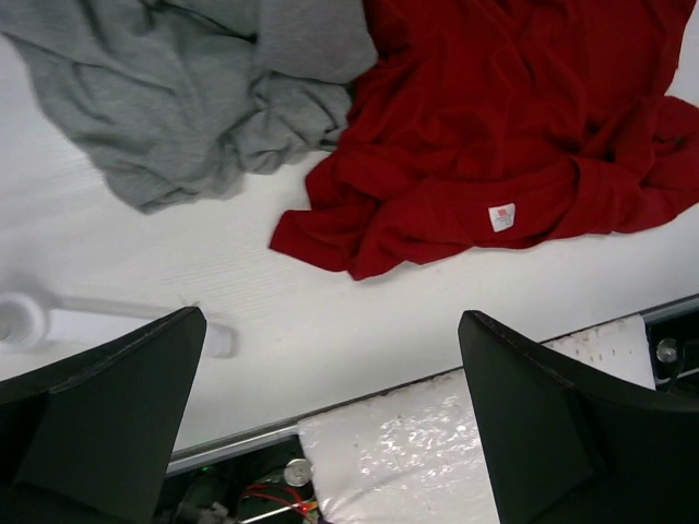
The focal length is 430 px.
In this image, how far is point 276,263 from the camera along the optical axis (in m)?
0.420

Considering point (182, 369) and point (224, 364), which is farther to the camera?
point (224, 364)

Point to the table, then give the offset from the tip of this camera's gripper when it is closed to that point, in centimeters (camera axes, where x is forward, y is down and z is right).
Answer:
[246, 257], offset (26.6, -2.8, -9.1)

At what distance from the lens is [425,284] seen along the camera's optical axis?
44.4 cm

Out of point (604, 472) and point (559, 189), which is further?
point (559, 189)

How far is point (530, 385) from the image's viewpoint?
90 millimetres

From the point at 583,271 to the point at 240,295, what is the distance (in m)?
0.371

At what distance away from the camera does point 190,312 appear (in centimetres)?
14.2

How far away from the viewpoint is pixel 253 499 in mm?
439

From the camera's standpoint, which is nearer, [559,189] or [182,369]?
[182,369]

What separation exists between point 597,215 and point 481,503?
0.337 meters

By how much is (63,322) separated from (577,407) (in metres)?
0.422

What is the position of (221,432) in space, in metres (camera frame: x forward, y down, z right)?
(0.429, 0.166, -0.125)

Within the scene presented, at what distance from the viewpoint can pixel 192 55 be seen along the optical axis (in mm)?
331

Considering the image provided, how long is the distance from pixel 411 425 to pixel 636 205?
1.035ft

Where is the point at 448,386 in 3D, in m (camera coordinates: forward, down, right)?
(0.457, 0.127, 0.110)

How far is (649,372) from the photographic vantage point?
19.19 inches

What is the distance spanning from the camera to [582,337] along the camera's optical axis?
47.7cm
